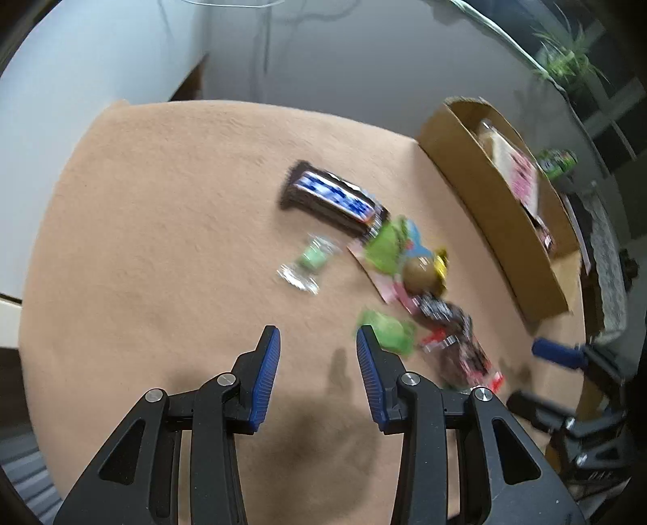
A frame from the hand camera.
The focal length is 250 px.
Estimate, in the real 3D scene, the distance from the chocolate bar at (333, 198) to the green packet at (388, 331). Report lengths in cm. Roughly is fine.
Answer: ~10 centimetres
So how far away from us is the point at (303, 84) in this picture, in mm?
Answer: ~514 millimetres
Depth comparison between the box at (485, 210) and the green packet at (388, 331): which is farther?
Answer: the box
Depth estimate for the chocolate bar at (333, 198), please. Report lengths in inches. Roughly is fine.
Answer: ~6 inches
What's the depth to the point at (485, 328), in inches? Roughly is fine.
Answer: ~8 inches
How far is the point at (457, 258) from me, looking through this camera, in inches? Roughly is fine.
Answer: ~8 inches
